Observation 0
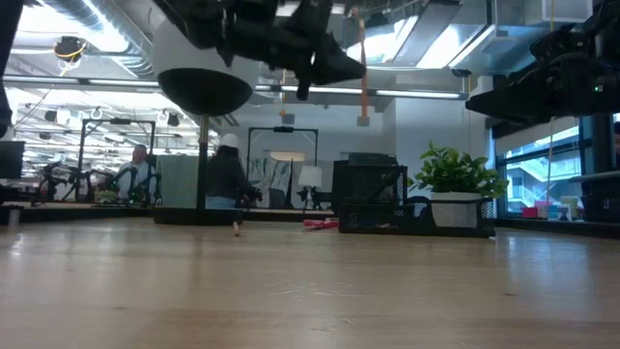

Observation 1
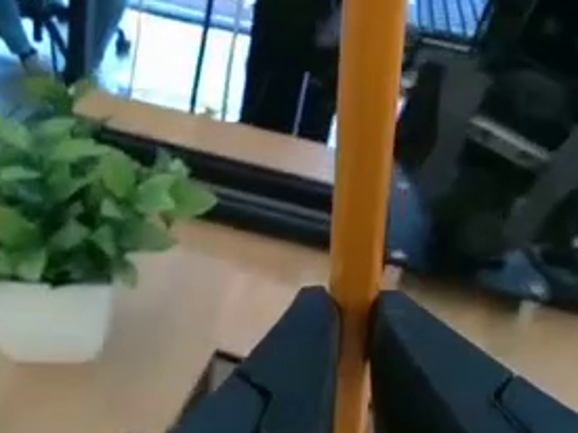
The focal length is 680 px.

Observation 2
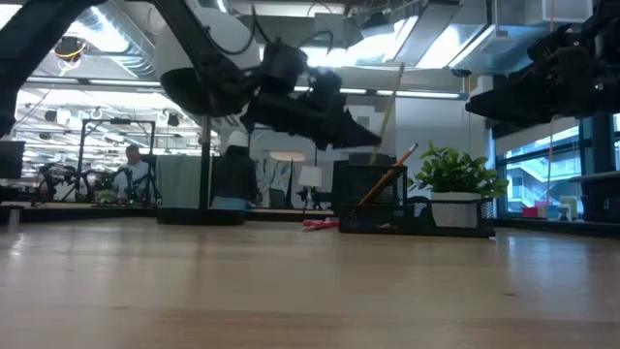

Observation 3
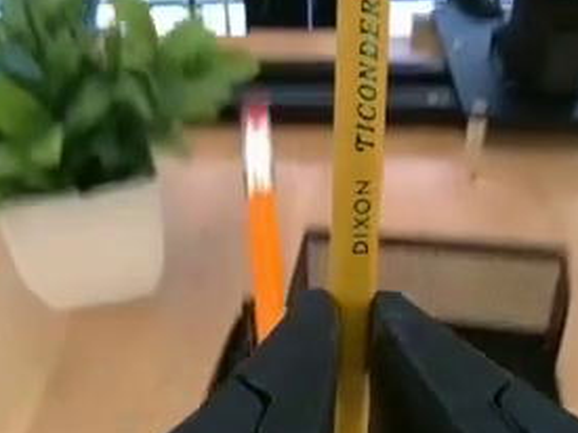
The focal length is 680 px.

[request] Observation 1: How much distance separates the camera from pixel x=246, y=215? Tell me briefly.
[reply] Pixel x=246, y=215 appears at a camera distance of 54.3 centimetres.
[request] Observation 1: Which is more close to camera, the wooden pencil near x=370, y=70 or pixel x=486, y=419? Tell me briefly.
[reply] Between the wooden pencil near x=370, y=70 and pixel x=486, y=419, the lens is nearest to pixel x=486, y=419.
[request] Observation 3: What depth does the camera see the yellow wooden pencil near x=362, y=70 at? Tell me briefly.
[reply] From the lens, the yellow wooden pencil near x=362, y=70 is about 9.7 centimetres away.
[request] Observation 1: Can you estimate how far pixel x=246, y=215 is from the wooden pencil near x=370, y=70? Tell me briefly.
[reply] The Euclidean distance from the wooden pencil near x=370, y=70 to pixel x=246, y=215 measures 45.5 centimetres.
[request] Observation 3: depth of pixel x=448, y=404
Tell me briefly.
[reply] Looking through the camera, pixel x=448, y=404 is about 6.9 centimetres away.
